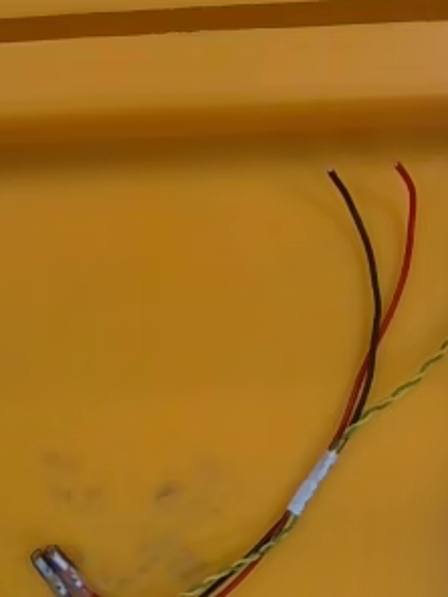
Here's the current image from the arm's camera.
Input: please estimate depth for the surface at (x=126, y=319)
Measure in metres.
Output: It's about 0.242 m away.
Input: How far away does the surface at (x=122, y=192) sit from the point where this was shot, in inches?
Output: 9.3 in, roughly.
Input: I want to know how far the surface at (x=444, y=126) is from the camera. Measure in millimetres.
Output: Close to 240 mm.
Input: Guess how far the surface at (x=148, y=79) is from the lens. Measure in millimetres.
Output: Close to 169 mm.
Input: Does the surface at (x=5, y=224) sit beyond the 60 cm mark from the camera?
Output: No.
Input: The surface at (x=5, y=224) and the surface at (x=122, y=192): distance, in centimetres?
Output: Just about 3.6 cm.
